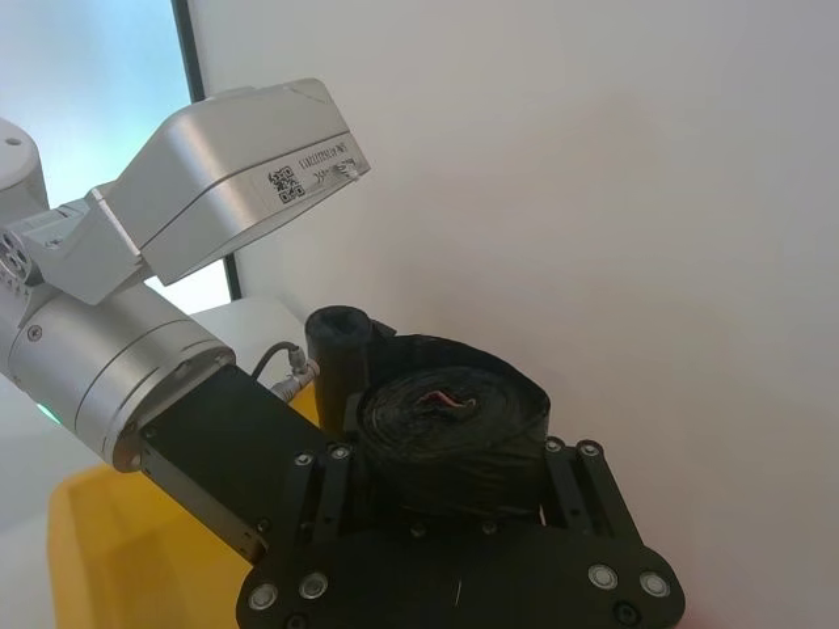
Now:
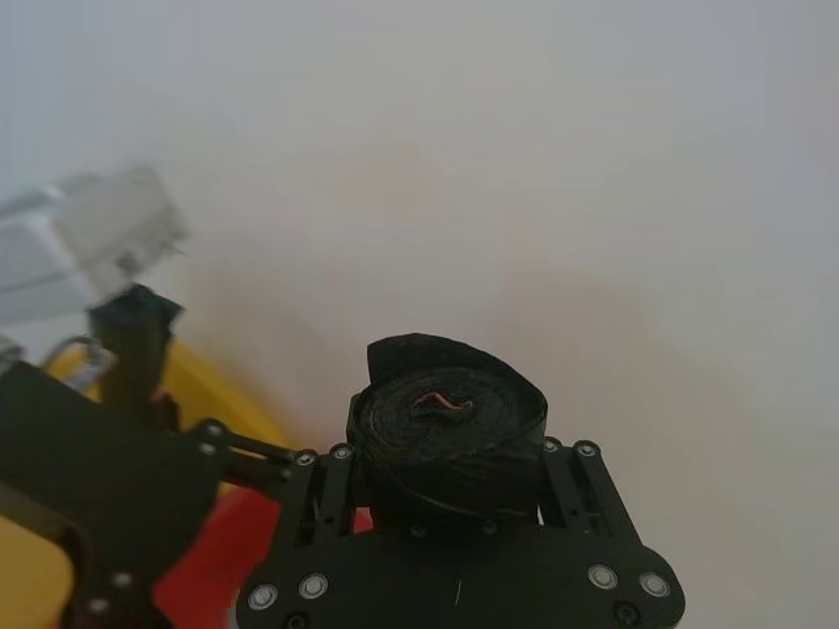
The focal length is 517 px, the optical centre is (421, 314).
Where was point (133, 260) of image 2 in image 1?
[293, 180]
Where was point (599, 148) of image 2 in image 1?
out of view
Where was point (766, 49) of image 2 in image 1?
out of view
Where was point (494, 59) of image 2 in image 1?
out of view
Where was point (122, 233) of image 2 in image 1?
[281, 146]
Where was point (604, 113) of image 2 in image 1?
out of view
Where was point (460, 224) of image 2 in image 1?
[728, 185]
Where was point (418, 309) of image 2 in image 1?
[669, 313]
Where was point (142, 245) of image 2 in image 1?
[306, 165]
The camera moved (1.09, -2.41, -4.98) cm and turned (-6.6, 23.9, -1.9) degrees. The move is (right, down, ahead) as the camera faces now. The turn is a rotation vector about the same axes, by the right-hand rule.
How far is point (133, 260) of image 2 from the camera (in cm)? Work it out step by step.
Same point in image 1: (293, 180)
Lens distortion: small
Corrected for the turn = (293, 180) rotated by (6.6, -23.9, 1.9) degrees = (14, 64)
Parallax in y = 64 - 260 = -196 px
Pixels from centre = 64 - 314 = -250 px
Depth = (focal length × move down - pixels from centre × move ahead) / parallax = (517 × (-2.41) - (-250) × (-4.98)) / (-196) = (-1245.97 - 1245) / (-196) = -2490.97 / (-196) = 12.7 cm
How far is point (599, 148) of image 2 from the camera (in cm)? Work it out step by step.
Same point in image 1: out of view, so can't triangulate
Estimated depth ≈ 21.8 cm
